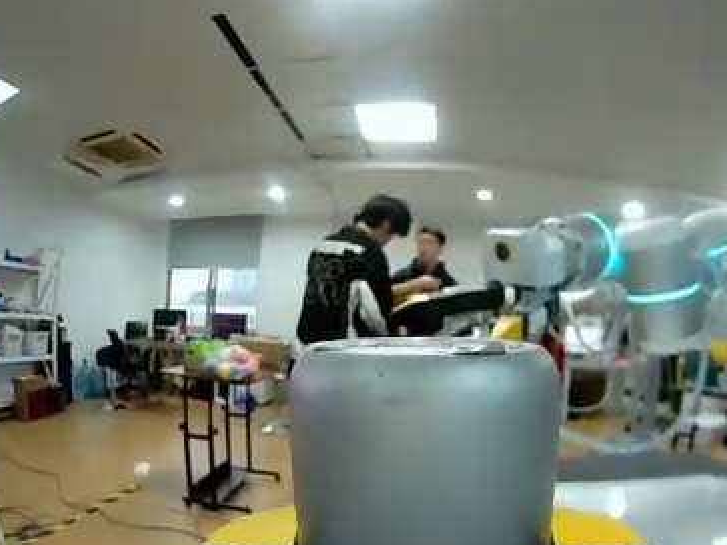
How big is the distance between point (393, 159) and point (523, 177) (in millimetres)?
1294

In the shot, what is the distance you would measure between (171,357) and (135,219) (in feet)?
6.256

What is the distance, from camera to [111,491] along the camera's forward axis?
6.210ft

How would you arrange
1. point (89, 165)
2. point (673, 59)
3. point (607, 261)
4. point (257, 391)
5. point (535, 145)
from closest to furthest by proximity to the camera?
point (607, 261)
point (673, 59)
point (535, 145)
point (89, 165)
point (257, 391)

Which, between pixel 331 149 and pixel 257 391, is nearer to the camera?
pixel 331 149

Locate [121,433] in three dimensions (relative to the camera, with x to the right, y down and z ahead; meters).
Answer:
(-2.151, 1.277, 3.046)

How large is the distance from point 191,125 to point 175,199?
5.837 ft

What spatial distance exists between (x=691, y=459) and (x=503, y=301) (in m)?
0.517

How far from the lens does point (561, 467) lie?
589 millimetres

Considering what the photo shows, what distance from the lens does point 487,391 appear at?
63 millimetres

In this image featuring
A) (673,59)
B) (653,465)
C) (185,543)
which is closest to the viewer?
(653,465)

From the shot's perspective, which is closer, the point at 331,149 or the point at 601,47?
the point at 601,47

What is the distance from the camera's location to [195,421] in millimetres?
3550

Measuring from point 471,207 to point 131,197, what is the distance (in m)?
4.139

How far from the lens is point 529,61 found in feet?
7.466

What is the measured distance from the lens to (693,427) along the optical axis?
1.919 meters

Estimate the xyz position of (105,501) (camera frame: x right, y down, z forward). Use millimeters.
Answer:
(-1471, 1149, 1746)

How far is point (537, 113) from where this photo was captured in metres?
2.878

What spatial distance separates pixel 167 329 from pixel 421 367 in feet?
17.695

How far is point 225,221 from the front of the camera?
519.2 centimetres

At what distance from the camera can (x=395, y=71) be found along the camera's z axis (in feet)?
8.505

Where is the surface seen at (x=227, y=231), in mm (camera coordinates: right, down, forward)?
(-1721, -542, 5160)

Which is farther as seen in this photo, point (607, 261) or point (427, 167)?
point (427, 167)
